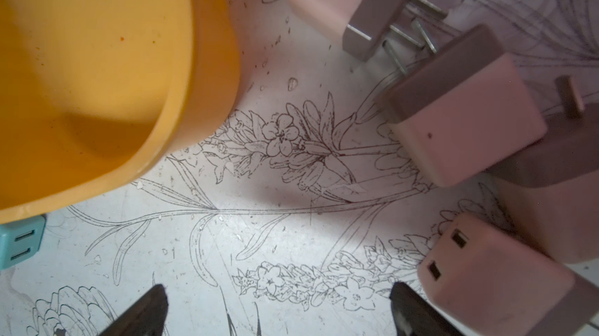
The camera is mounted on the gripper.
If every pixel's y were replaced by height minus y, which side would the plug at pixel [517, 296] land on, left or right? right
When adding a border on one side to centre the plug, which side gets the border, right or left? right
